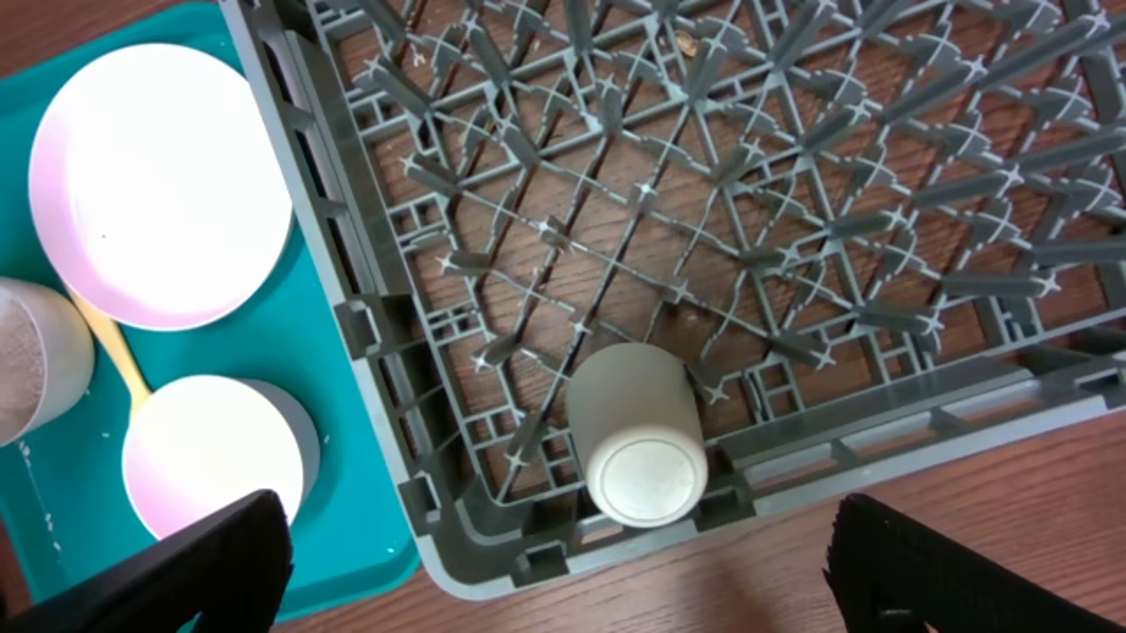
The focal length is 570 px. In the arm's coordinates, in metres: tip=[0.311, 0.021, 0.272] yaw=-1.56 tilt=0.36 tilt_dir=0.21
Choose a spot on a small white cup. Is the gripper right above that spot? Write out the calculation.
Small white cup: pixel (637, 431)
Spot straight below the gripper: (591, 334)
Offset right in the image ≈ 0.023 m
Offset up in the image ≈ -0.029 m
Image right, in the arm's axes = (cos(yaw), sin(yaw)) = (cos(-1.56), sin(-1.56)) = (0.011, -1.000)
Image up, in the arm's axes = (-sin(yaw), cos(yaw)) = (1.000, 0.011)
Move = offset right · image right + offset up · image up = 0.023 · (0.011, -1.000) + (-0.029) · (1.000, 0.011) = (-0.029, -0.023) m
Goal = tip + move = (0.311, 0.021) + (-0.029, -0.023) = (0.282, -0.002) m
Length of the move = √((-0.029)² + (-0.023)²) = 0.037 m
Lined up (within 0.02 m)? 0.037 ≥ 0.02, so no
